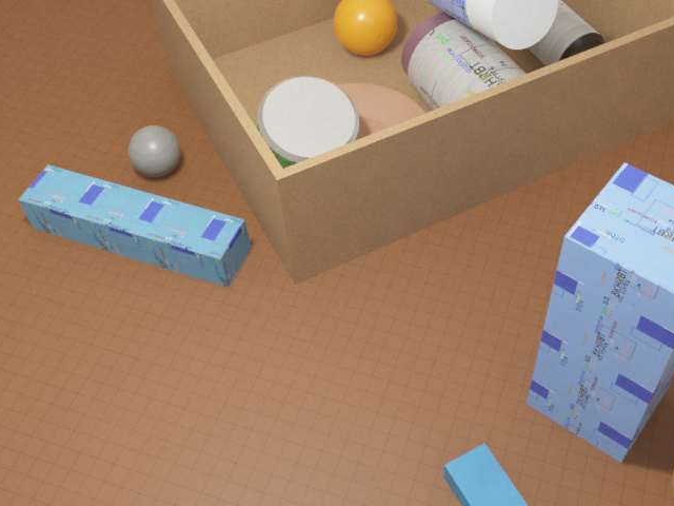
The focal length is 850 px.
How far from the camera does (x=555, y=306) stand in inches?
19.60

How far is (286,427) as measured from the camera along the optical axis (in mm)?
598

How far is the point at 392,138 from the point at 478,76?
136 mm

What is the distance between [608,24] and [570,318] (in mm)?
431

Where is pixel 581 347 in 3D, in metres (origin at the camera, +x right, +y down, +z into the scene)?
(0.148, 0.057, 0.507)

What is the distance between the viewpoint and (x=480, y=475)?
0.546 metres

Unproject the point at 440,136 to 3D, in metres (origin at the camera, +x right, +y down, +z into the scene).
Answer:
(0.077, -0.086, 0.628)

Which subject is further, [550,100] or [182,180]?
[182,180]

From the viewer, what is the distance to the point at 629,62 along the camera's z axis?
670 millimetres

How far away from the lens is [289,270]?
674mm

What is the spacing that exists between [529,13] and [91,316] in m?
0.414

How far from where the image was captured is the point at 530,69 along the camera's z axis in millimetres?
816

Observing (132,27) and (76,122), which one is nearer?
(76,122)

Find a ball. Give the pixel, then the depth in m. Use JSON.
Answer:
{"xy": [154, 151], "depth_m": 0.726}

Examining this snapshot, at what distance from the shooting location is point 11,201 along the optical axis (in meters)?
0.752

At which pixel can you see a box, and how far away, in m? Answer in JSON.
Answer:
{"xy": [628, 306], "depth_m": 0.454}

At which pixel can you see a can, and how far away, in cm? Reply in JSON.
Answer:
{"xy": [305, 118], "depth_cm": 70.7}

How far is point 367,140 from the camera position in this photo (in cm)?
60.1

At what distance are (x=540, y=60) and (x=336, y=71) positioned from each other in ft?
0.646
